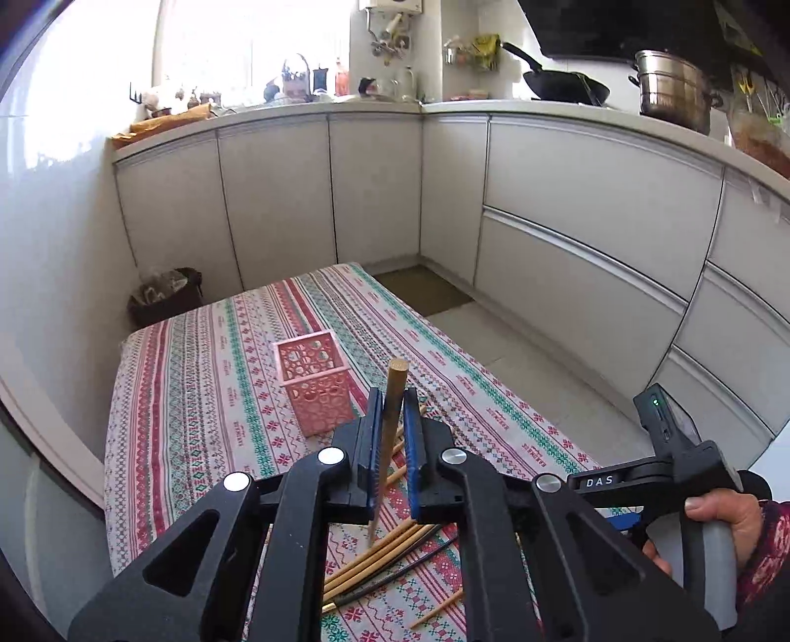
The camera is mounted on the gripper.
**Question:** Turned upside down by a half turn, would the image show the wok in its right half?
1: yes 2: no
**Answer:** 2

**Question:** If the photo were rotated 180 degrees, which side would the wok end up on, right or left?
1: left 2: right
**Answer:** 1

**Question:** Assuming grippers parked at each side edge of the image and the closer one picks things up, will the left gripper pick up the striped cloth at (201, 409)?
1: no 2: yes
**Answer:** 2

